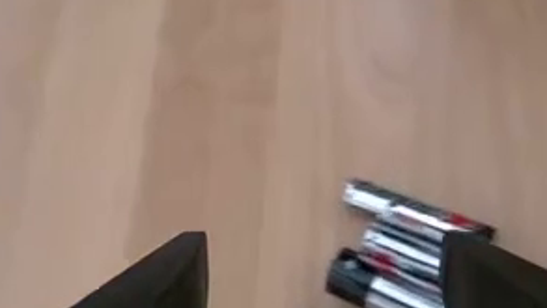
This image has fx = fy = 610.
What distance is the spot at pixel 200,288 from the camera at? Give it in centimeters.
Answer: 9.4 centimetres.
What's the depth of the spot at pixel 385,15 in this frame? Give it in centimeters.
Answer: 20.3 centimetres.
Okay, the silver batteries located at 381,301 versus the spot at pixel 458,288: which one's closer to the camera?
Answer: The spot at pixel 458,288.
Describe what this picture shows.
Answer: A few batteries lie close together on a light wooden surface, with dark gripper fingers at the bottom of the view.
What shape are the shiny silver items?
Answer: Cylindrical
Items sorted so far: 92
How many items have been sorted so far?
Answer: 92 items
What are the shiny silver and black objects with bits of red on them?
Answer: Batteries
How far does the spot at pixel 458,288 sit from the spot at pixel 279,126? Give it in centimeters.
Answer: 11.0 centimetres.
